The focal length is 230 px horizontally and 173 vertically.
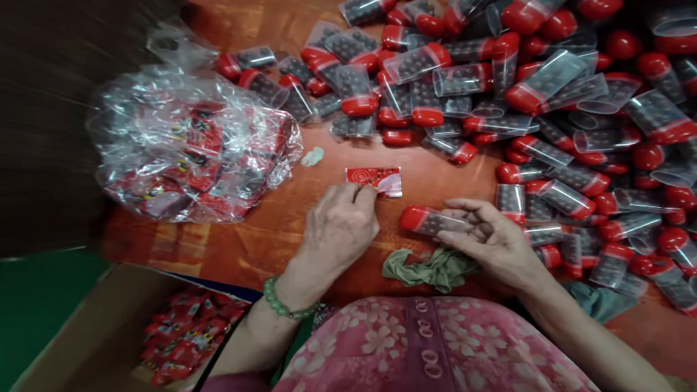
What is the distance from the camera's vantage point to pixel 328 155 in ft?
1.005

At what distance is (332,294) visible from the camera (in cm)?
31.8

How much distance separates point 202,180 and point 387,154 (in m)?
0.221

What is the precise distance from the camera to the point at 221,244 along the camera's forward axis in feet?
1.090

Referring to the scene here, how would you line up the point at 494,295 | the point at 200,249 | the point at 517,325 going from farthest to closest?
the point at 200,249, the point at 494,295, the point at 517,325

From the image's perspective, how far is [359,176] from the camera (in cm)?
29.6

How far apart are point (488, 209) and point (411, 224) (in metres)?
0.081

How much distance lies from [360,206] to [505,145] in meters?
0.217

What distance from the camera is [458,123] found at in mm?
266

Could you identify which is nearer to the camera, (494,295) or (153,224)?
(494,295)

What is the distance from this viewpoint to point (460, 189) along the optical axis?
0.284 m

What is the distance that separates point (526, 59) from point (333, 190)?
0.273m

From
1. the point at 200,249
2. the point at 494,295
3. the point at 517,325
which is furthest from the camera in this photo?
the point at 200,249

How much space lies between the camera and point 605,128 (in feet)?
0.676

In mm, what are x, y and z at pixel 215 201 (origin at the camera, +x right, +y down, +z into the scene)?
(-157, 8, 315)

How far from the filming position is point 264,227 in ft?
1.060

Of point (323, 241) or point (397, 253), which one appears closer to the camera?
point (323, 241)

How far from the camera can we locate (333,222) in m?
0.224

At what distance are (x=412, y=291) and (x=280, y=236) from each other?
0.196 m

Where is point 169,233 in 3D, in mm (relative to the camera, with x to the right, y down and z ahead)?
(-220, 61, 342)

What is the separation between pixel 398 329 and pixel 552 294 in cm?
14.7

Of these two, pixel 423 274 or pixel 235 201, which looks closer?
pixel 423 274

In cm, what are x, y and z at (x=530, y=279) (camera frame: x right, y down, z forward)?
(16.1, 9.9, 18.4)
